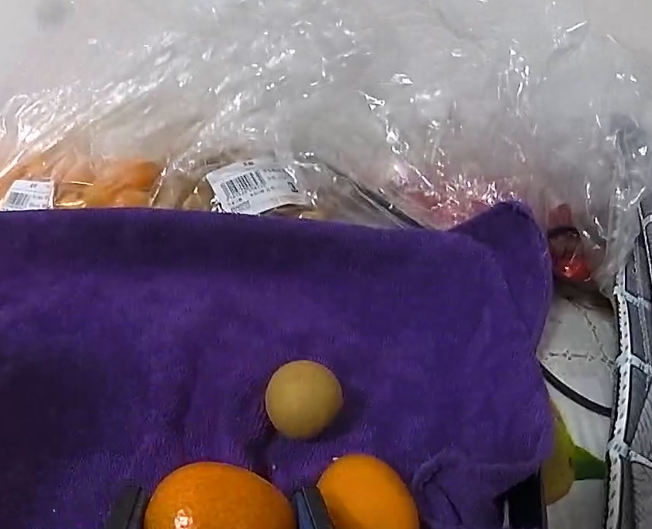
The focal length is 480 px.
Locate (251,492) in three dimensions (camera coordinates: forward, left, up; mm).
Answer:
(97, 16, -51)

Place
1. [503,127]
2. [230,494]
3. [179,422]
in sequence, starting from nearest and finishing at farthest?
[230,494], [179,422], [503,127]

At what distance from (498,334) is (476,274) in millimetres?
36

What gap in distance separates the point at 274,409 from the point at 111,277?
131 mm

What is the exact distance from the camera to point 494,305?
194 mm

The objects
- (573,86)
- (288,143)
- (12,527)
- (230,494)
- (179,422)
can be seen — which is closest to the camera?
(230,494)

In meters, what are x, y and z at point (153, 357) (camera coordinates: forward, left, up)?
(0.188, 0.072, -0.038)

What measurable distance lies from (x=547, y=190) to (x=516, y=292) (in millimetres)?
65

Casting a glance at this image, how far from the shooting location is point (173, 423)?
159 mm

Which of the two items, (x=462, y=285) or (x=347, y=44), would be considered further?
(x=347, y=44)

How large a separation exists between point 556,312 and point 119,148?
0.289 metres

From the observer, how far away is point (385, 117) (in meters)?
0.276

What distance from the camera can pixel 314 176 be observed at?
25.8 cm

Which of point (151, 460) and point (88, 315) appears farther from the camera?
point (88, 315)

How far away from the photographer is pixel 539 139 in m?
0.221

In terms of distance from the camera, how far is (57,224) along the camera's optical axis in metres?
0.236

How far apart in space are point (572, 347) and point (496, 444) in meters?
0.119

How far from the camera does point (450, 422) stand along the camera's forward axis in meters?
0.160

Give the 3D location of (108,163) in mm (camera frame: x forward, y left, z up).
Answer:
(290, 139, 73)

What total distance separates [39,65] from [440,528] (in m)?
0.387

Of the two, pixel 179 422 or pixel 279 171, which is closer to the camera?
pixel 179 422

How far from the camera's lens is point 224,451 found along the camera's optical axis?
0.149 metres

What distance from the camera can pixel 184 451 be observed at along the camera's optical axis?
0.149 m
